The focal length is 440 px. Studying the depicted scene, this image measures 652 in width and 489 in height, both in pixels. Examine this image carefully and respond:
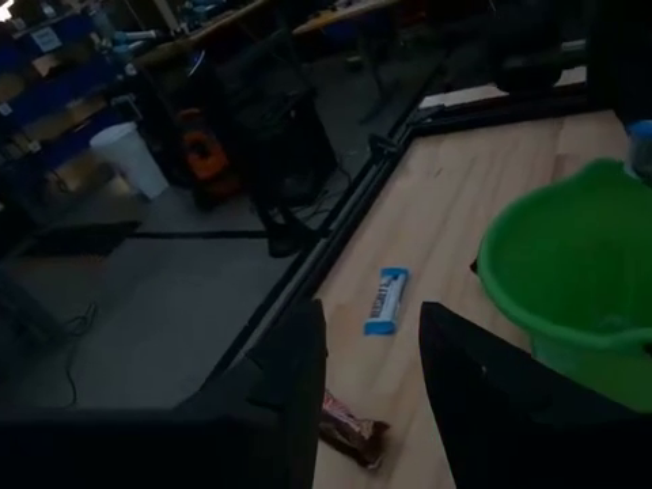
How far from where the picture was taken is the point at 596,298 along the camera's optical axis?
1.079ft

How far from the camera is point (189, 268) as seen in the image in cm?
265.7

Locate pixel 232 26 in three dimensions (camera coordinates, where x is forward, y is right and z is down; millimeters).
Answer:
(3680, -773, -1814)

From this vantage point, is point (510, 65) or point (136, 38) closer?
point (510, 65)

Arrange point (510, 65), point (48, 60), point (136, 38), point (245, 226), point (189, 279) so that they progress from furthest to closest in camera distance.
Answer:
point (48, 60), point (136, 38), point (245, 226), point (189, 279), point (510, 65)

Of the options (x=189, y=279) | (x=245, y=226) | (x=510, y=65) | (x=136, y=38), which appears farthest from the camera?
(x=136, y=38)

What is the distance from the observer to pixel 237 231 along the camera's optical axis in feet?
9.14

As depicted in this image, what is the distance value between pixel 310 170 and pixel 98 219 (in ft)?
7.82

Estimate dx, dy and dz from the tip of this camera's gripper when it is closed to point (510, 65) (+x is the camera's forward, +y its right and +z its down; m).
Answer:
(0.169, 0.105, -0.135)

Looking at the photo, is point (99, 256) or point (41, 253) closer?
point (99, 256)

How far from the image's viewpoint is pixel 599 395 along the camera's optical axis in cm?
6.2

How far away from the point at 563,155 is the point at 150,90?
365.0cm

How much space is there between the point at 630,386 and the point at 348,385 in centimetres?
24.7

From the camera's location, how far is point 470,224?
550 mm

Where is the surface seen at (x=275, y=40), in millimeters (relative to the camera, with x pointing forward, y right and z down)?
(3838, -441, -1777)

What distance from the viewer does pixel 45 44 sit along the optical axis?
14.984 ft

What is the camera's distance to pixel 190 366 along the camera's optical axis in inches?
76.38

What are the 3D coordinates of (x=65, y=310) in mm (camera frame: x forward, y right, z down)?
(2850, -1672, 425)

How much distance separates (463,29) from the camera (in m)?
3.42

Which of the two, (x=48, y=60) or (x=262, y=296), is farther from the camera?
(x=48, y=60)

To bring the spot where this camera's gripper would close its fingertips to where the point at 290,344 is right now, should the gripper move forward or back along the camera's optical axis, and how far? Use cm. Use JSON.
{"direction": "back", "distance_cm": 2.9}

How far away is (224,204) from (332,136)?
979 mm

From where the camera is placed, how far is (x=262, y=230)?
105.02 inches

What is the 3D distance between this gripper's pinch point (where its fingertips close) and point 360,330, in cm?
37.8

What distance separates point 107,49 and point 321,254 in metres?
4.07

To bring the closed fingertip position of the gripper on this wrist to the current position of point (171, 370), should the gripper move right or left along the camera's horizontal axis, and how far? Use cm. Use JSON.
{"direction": "left", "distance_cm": 69.9}

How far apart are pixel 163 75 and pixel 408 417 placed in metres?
3.88
